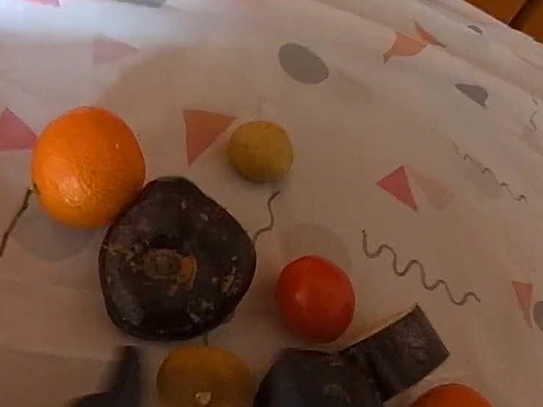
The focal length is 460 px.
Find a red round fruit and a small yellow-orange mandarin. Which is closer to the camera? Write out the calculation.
Red round fruit: pixel (315, 299), depth ≈ 14.6 cm
Small yellow-orange mandarin: pixel (204, 388), depth ≈ 12.0 cm
Compare the depths: 12.0 < 14.6
Answer: small yellow-orange mandarin
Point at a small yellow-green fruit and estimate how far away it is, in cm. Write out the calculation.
Pixel: (260, 150)
Endpoints: (226, 152), (293, 152)
Apparent span = 293 - 226 = 67 px
Physical span ≈ 2.8 cm
Depth = focal length * physical span / apparent span = 460 * 2.8 / 67 = 19.2 cm
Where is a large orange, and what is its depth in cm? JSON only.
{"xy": [89, 165], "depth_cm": 13.4}
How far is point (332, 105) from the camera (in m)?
0.231
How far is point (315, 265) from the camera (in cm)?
15.1
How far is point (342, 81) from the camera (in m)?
0.242
